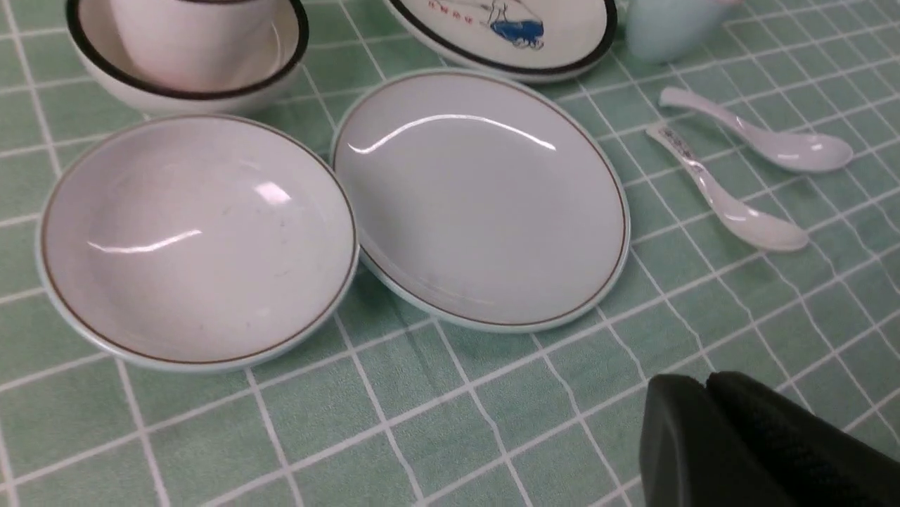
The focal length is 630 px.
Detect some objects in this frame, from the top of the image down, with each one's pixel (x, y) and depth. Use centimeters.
- light blue cup: [657, 31], 47.2 cm
- white bowl: [93, 32], 30.4 cm
- white oval plate: [526, 41], 46.5 cm
- white ceramic spoon: [801, 153], 47.6 cm
- white oval plate: [477, 200], 37.6 cm
- white ceramic spoon: [764, 231], 42.5 cm
- white bowl: [201, 243], 31.2 cm

